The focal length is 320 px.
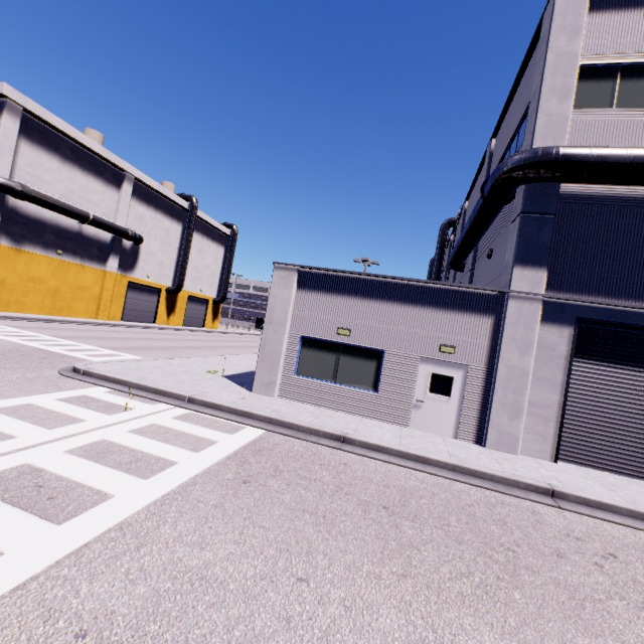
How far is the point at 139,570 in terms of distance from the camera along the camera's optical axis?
360cm

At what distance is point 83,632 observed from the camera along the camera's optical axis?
9.33 feet

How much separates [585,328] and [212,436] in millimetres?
11281

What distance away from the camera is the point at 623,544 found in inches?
236

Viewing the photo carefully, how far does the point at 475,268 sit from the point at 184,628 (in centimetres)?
1845

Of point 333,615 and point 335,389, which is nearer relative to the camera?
point 333,615

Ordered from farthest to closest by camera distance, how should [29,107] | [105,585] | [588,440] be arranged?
[29,107]
[588,440]
[105,585]

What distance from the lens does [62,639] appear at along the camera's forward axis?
9.05ft

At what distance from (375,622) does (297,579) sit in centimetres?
97

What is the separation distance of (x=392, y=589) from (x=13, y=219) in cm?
3347

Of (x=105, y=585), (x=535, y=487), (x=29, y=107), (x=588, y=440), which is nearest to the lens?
(x=105, y=585)

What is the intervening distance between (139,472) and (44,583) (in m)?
2.41

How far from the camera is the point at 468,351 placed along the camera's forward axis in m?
10.4

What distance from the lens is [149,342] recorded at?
23391 mm

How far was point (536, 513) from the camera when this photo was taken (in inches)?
263

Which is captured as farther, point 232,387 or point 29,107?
point 29,107

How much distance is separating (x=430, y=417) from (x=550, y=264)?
6.11 meters

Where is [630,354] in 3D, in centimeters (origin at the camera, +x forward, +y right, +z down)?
(959, 919, 97)

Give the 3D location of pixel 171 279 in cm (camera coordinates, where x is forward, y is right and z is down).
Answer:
(4106, -1918, -545)

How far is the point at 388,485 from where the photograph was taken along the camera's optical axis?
22.3 ft

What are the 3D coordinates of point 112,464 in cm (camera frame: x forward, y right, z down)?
(574, -374, 254)

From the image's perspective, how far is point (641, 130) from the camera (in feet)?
31.7

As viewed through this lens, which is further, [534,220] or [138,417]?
[534,220]
